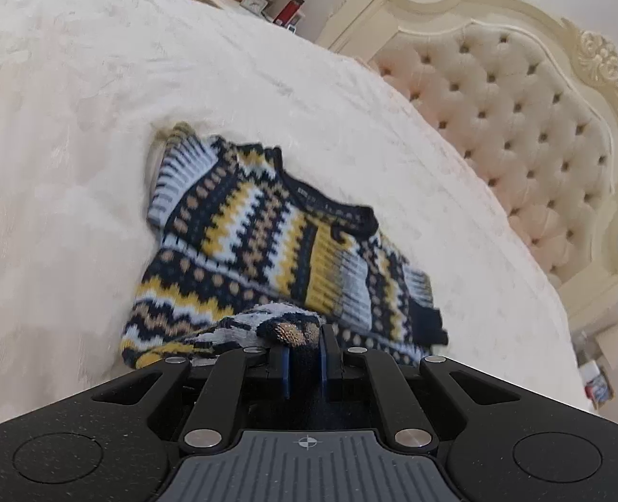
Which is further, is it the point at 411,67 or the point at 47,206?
the point at 411,67

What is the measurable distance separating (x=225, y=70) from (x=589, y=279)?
1.46 m

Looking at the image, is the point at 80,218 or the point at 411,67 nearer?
the point at 80,218

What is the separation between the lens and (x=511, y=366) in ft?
1.89

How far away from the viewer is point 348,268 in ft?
1.38

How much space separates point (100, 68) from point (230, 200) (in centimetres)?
23.9

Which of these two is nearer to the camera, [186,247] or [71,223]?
[71,223]

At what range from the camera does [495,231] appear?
991mm

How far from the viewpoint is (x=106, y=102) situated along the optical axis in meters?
0.31

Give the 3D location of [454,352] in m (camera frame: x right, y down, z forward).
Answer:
(0.209, 0.146, 0.462)

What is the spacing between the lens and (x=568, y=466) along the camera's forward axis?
42 mm

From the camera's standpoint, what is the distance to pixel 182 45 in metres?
0.48

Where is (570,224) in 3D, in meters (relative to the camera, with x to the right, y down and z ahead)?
(1.008, -0.102, 1.095)

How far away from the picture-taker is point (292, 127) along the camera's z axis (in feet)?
1.83

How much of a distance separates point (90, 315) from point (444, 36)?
1423 millimetres

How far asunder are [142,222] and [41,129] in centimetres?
14.0

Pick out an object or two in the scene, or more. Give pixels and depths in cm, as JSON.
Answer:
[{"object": "white bed cover", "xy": [48, 148], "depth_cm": 24.0}, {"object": "padded headboard", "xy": [525, 134], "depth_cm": 109.1}, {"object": "patterned sweater", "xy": [272, 229], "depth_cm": 37.2}]

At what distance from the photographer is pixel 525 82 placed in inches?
40.39
